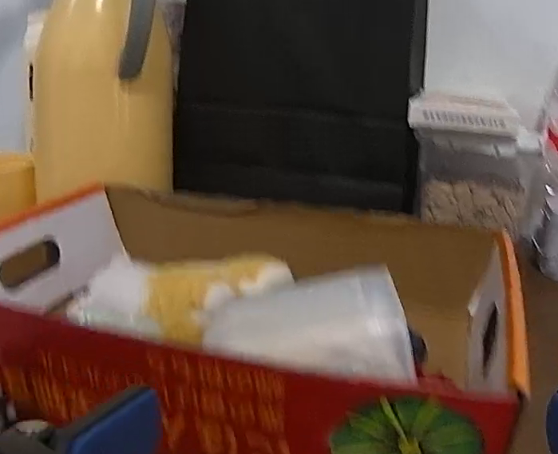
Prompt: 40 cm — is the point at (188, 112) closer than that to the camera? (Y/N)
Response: N

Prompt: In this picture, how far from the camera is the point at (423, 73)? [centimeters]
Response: Roughly 59.9 cm

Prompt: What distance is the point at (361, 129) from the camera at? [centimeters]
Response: Roughly 56.4 cm

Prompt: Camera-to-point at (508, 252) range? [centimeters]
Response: Roughly 33.9 cm

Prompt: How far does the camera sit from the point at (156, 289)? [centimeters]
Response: Roughly 31.7 cm

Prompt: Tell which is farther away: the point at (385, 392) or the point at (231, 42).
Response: The point at (231, 42)

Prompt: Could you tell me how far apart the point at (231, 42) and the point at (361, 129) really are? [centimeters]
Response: Roughly 16.7 cm

